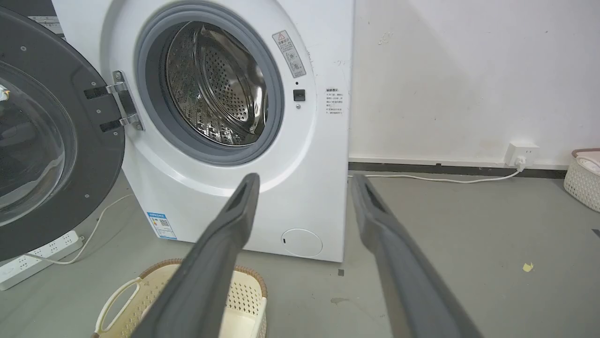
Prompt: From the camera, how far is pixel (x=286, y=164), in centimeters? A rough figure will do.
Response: 52 cm

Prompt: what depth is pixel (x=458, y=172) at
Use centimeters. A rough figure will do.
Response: 98 cm

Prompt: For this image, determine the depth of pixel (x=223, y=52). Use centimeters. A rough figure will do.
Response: 77 cm

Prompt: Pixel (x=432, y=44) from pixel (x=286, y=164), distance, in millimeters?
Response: 693 mm

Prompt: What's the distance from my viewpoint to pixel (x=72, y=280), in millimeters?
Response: 673 mm

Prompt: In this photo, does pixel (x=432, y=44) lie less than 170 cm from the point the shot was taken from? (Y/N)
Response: Y

